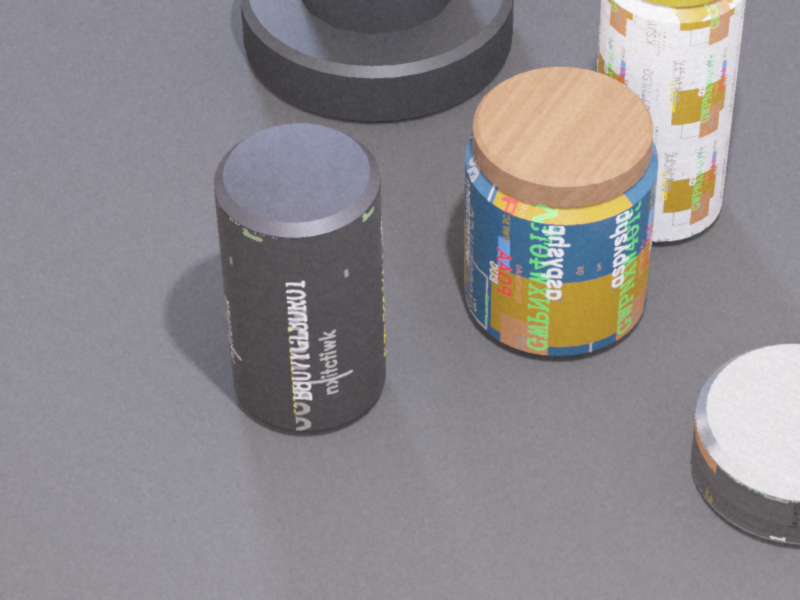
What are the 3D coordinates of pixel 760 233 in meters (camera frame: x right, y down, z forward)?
(0.165, -0.030, 1.052)

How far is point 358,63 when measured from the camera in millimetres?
1086

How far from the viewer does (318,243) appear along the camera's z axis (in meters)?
0.89

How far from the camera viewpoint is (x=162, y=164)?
1091 mm

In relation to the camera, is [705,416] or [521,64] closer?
[705,416]

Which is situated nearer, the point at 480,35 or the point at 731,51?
the point at 731,51

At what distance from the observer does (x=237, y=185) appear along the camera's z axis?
90.0cm

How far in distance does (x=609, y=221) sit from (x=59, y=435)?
0.25m

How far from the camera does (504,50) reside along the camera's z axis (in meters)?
1.13

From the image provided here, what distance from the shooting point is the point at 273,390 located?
952 mm

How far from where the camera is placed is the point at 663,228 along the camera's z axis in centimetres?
103.5

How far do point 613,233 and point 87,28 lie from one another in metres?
0.35

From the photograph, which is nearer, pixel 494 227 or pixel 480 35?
pixel 494 227

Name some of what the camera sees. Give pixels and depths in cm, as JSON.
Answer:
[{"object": "jar", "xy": [559, 211], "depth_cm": 93.6}]

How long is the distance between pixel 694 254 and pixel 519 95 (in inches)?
5.24

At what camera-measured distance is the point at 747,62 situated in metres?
1.14

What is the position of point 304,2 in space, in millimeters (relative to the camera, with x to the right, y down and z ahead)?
(-46, -145, 1116)

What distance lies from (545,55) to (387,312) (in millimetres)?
193
